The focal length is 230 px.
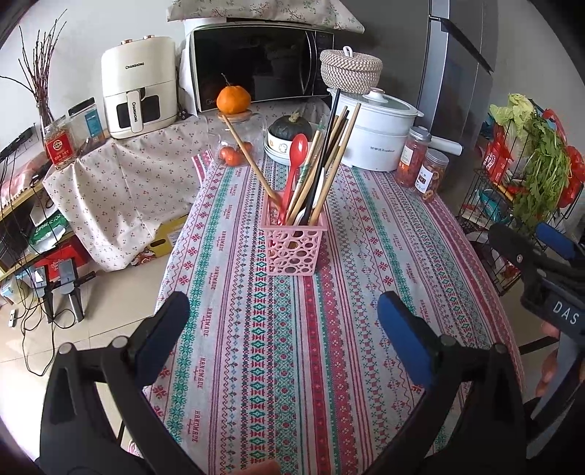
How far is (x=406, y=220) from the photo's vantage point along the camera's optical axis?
408mm

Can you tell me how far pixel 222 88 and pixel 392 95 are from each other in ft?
1.850

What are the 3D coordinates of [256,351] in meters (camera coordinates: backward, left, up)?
(-0.237, 0.031, -0.144)

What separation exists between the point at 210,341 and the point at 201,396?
0.243 ft

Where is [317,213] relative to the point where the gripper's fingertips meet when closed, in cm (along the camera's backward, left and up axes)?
(-13.6, -4.2, 5.5)

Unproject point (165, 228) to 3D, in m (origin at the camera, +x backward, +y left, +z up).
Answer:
(-0.644, 0.369, 0.006)

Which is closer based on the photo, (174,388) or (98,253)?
(174,388)

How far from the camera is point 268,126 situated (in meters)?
0.679

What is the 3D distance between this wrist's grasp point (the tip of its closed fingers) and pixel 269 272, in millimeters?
187

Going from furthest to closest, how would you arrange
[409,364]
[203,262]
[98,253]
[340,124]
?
[98,253]
[203,262]
[340,124]
[409,364]

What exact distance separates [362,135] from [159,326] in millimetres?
510

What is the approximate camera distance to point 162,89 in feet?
1.513

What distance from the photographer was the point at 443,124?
1.884ft

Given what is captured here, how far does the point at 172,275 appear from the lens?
308mm

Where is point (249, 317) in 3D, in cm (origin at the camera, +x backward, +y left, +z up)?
(-27.1, 4.3, -11.2)

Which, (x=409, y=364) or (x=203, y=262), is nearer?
(x=409, y=364)

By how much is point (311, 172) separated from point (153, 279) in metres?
0.638

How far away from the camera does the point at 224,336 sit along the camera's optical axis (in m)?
0.249

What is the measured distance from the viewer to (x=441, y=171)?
387 mm

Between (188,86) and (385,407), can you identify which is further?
(188,86)

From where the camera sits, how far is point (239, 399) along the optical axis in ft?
0.634

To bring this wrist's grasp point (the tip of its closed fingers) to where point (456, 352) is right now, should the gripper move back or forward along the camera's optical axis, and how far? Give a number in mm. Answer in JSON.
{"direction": "back", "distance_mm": 75}

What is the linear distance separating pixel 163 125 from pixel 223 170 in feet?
0.844

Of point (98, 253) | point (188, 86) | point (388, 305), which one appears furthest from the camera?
point (98, 253)

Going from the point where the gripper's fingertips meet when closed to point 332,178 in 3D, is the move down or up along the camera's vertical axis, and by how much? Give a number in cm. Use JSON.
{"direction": "up", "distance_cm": 9.1}

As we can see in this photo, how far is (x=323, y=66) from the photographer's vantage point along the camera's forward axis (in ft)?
1.496

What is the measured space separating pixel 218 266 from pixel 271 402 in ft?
0.677
